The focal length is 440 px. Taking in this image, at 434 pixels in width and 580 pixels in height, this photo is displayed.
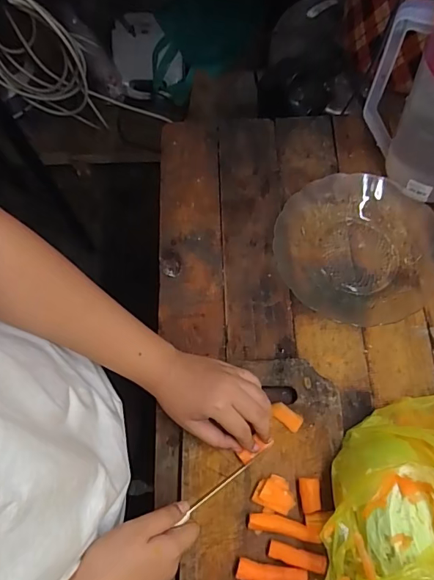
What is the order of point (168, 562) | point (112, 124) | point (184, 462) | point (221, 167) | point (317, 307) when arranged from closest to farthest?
point (168, 562) → point (184, 462) → point (317, 307) → point (221, 167) → point (112, 124)

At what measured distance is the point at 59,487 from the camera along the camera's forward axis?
28.5 cm

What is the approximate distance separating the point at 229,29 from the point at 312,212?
0.881 meters

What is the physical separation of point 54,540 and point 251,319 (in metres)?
0.333

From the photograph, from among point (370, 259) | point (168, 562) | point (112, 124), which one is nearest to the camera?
point (168, 562)

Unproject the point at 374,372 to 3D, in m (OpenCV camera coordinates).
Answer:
(0.195, 0.103, 0.518)

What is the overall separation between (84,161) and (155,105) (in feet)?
0.899

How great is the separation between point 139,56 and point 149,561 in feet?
4.767

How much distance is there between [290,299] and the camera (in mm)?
559

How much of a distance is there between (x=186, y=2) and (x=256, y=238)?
0.912 metres

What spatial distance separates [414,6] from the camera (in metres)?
0.456

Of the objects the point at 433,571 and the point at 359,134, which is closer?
the point at 433,571

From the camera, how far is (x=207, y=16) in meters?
1.236

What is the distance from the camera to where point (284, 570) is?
0.414 meters

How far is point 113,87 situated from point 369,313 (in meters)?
1.161

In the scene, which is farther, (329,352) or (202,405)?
(329,352)

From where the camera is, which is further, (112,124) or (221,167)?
(112,124)

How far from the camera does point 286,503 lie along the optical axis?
1.455ft

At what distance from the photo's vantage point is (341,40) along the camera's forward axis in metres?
0.777

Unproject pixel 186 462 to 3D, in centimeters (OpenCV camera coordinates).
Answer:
(-3.1, 18.9, 47.1)

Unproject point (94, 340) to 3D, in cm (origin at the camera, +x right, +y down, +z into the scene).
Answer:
(-10.8, 4.8, 41.2)

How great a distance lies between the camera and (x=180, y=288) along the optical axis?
57.8 centimetres

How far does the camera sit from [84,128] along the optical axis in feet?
4.392
